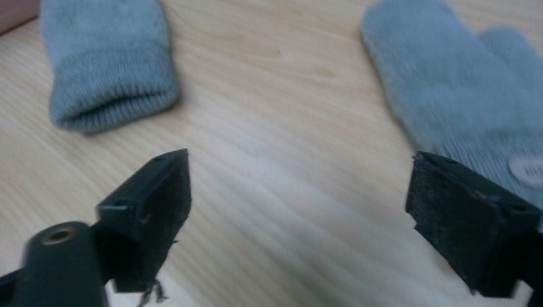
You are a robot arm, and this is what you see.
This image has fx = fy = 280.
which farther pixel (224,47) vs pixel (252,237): pixel (224,47)
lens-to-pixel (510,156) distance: 14.1 cm
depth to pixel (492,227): 6.5 cm
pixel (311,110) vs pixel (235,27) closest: pixel (311,110)
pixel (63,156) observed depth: 18.7 cm
